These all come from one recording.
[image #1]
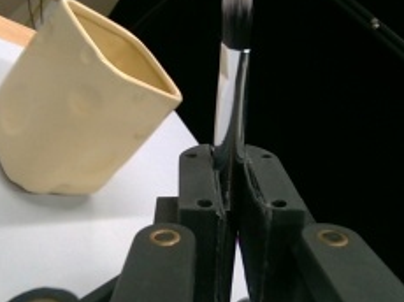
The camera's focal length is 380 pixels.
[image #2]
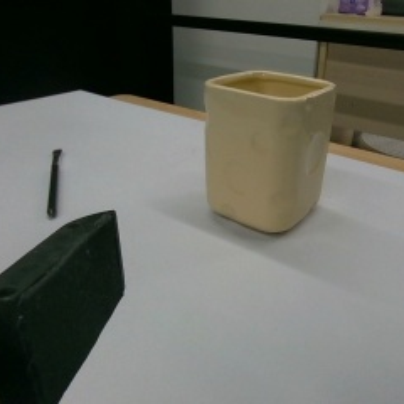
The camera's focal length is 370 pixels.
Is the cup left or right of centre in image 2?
Right.

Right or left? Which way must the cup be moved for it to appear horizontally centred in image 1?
Right.

